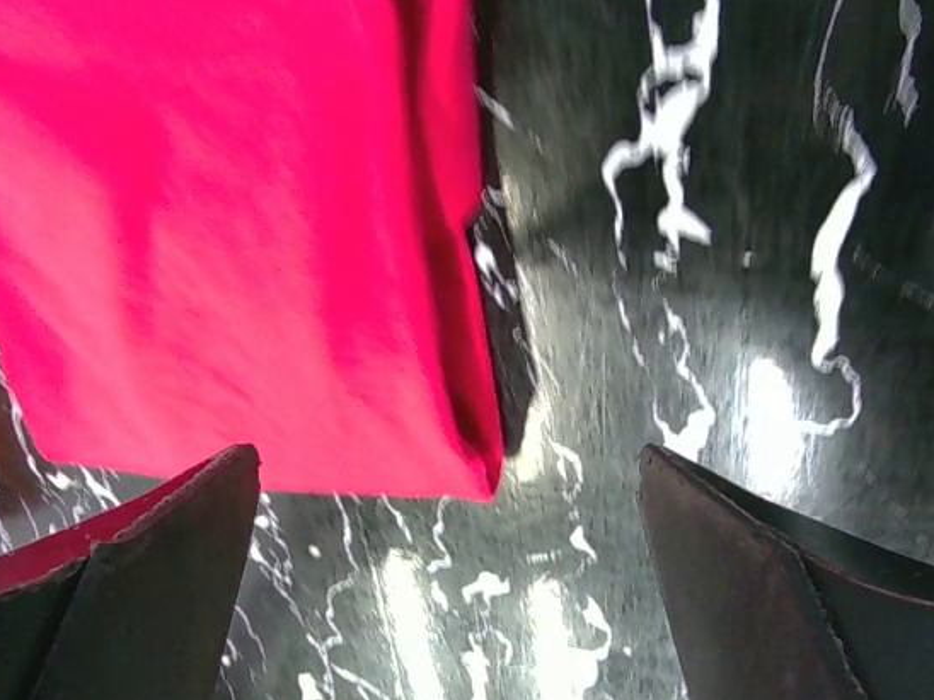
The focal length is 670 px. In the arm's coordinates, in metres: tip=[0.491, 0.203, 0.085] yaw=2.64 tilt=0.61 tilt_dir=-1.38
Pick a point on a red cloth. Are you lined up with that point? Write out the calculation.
Red cloth: at (200, 166)
Going straight down, the gripper lands at: (540, 349)
Error right in the picture ≈ -0.092 m
Error up in the picture ≈ 0.057 m
Picture right, in the arm's axes = (cos(yaw), sin(yaw)) = (cos(2.64), sin(2.64)) = (-0.877, 0.481)
Picture up, in the arm's axes = (-sin(yaw), cos(yaw)) = (-0.481, -0.877)
Move = error right · picture right + error up · picture up = -0.092 · (-0.877, 0.481) + 0.057 · (-0.481, -0.877) = (0.053, -0.094) m
New position = tip + move = (0.491, 0.203) + (0.053, -0.094) = (0.544, 0.109) m
Distance to move = √(0.053² + (-0.094)²) = 0.108 m
Lined up (within 0.02 m)? 0.108 ≥ 0.02, so no
